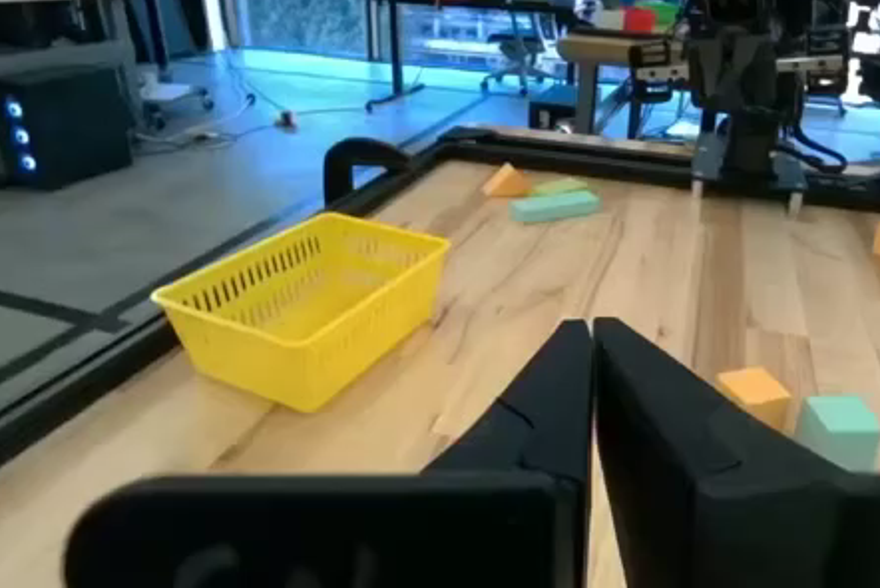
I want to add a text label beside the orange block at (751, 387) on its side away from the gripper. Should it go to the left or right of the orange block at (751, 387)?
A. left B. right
B
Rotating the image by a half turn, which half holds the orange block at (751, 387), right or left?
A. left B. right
A
